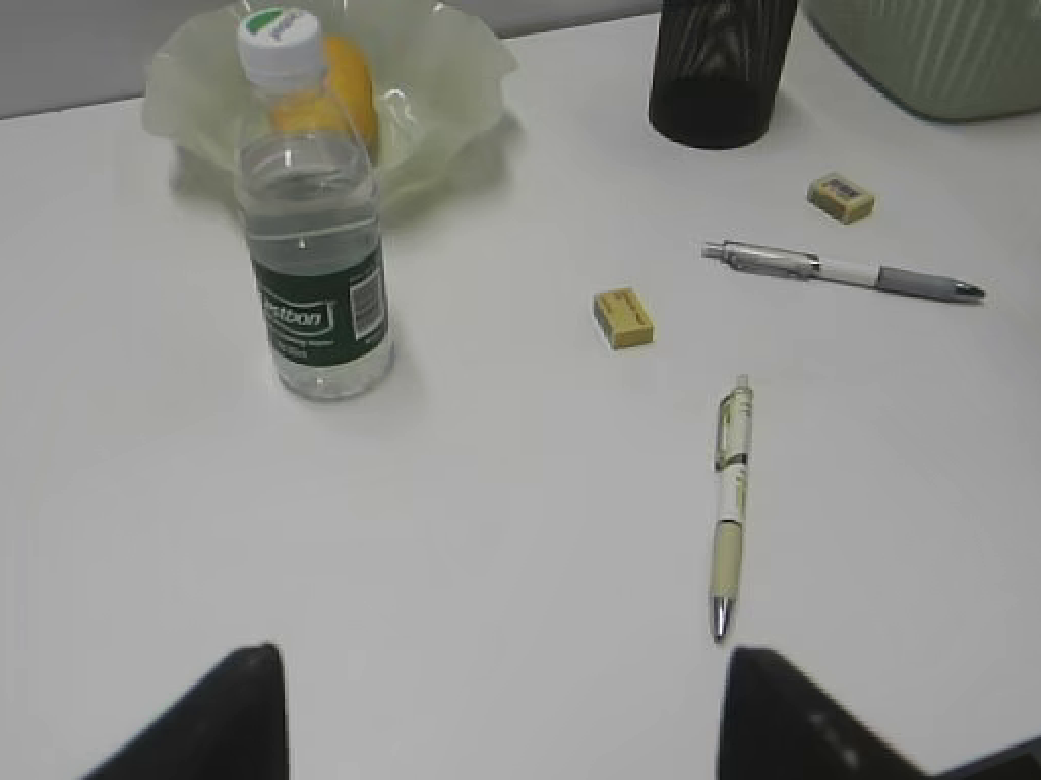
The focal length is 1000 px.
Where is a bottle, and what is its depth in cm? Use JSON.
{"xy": [308, 191], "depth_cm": 40.2}
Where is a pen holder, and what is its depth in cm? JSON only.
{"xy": [718, 55], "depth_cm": 58.3}
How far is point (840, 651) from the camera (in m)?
0.389
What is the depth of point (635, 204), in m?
0.586
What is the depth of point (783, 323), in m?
0.515
